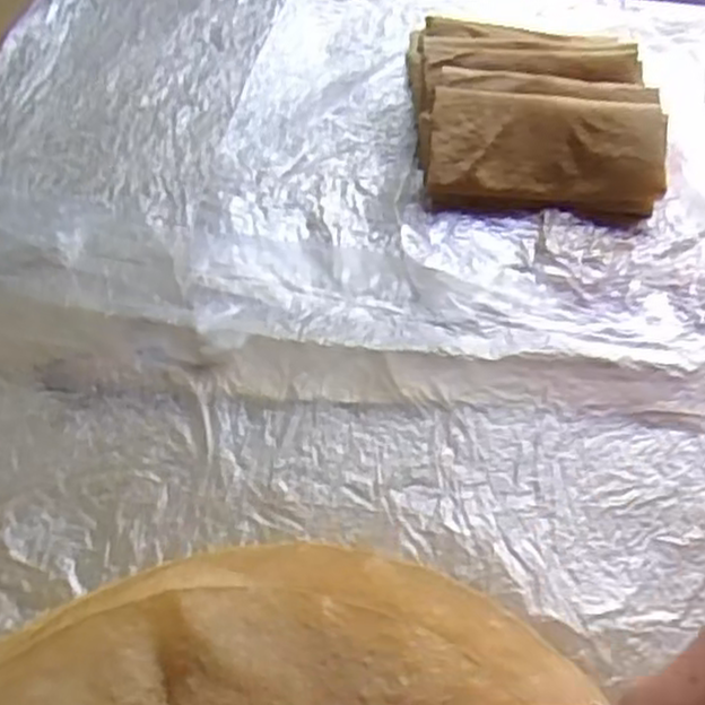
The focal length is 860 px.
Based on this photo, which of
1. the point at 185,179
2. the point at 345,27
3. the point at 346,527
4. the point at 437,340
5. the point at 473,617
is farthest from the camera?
the point at 345,27

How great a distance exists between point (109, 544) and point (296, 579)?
0.615 ft

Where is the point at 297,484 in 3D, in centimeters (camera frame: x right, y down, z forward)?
(-4.6, 11.2, 73.5)

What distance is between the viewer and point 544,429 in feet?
2.545

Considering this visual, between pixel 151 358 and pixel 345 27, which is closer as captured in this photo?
pixel 151 358

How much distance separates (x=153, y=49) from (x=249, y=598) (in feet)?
2.802

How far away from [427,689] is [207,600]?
0.527ft

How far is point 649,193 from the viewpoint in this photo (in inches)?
37.63

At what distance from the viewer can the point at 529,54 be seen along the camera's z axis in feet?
3.510

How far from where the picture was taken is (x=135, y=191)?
3.276ft

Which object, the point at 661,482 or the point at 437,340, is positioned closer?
the point at 661,482

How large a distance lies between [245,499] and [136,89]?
0.640 meters

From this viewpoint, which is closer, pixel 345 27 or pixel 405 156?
pixel 405 156

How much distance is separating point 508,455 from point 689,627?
0.203 metres

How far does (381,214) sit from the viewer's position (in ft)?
3.173

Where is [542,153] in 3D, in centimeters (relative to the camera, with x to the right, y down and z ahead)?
(20.9, -21.8, 95.0)

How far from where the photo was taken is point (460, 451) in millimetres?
759

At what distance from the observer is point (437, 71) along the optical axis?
102.7cm

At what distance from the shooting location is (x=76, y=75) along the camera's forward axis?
3.742 feet

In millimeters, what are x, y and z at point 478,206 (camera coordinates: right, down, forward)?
(140, -162, 963)

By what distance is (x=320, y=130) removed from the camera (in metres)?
1.067

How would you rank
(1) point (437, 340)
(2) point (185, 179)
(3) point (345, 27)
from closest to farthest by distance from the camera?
(1) point (437, 340), (2) point (185, 179), (3) point (345, 27)

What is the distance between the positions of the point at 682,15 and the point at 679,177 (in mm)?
346
